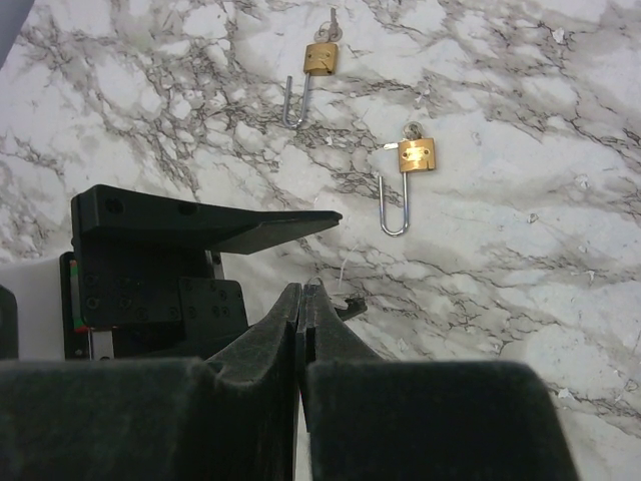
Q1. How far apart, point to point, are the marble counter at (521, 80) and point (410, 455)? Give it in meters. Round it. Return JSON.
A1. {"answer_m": 0.36}

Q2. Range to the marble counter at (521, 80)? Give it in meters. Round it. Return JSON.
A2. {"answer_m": 0.32}

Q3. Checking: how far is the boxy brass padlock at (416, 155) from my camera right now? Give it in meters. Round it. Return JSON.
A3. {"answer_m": 0.33}

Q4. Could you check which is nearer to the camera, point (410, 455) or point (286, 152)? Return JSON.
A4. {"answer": "point (410, 455)"}

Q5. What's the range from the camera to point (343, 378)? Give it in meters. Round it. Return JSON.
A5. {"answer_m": 0.03}

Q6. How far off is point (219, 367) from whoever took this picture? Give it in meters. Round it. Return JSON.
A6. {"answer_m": 0.07}

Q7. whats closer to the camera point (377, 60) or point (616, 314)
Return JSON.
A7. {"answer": "point (616, 314)"}

